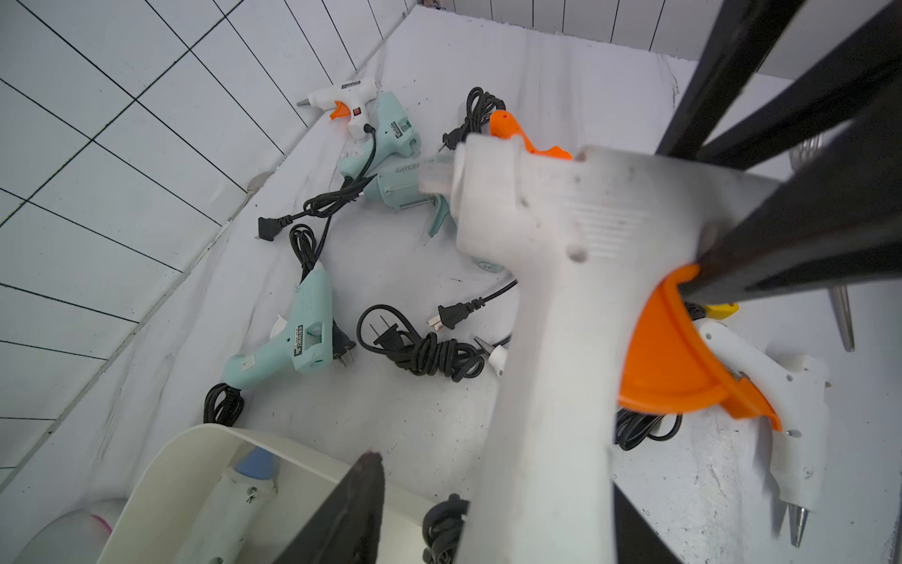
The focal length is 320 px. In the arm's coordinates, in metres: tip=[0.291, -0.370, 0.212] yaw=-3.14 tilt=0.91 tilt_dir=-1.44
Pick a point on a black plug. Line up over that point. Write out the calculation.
Black plug: pixel (270, 226)
Spot straight below the gripper: (502, 446)
Offset right in the image ≈ -0.268 m
Offset up in the image ≈ 0.224 m
Image right, in the arm's axes = (cos(yaw), sin(yaw)) = (cos(-3.14), sin(-3.14)) = (-1.000, -0.002)
Image up, in the arm's axes = (-sin(yaw), cos(yaw)) = (0.002, -1.000)
Move = offset right * image right + offset up * image up = -0.268 * (-1.000, -0.002) + 0.224 * (0.002, -1.000) = (0.268, -0.223) m
Target = tip + move = (0.291, -0.370) + (0.268, -0.223) = (0.559, -0.593) m
Distance to move = sqrt(0.268^2 + (-0.223)^2) = 0.349 m
Already lined up (within 0.02 m)? 0.349 >= 0.02, so no
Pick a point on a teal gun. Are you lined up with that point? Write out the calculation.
Teal gun: pixel (396, 134)
Spot straight below the gripper: (502, 446)
Offset right in the image ≈ -0.113 m
Offset up in the image ≈ 0.327 m
Image right, in the arm's axes = (cos(yaw), sin(yaw)) = (cos(-3.14), sin(-3.14)) = (-1.000, -0.002)
Image up, in the arm's axes = (-sin(yaw), cos(yaw)) = (0.002, -1.000)
Move = offset right * image right + offset up * image up = -0.113 * (-1.000, -0.002) + 0.327 * (0.002, -1.000) = (0.114, -0.327) m
Target = tip + move = (0.291, -0.370) + (0.114, -0.327) = (0.405, -0.697) m
Distance to move = sqrt(0.114^2 + (-0.327)^2) = 0.346 m
Lined up (within 0.02 m)? 0.346 >= 0.02, so no
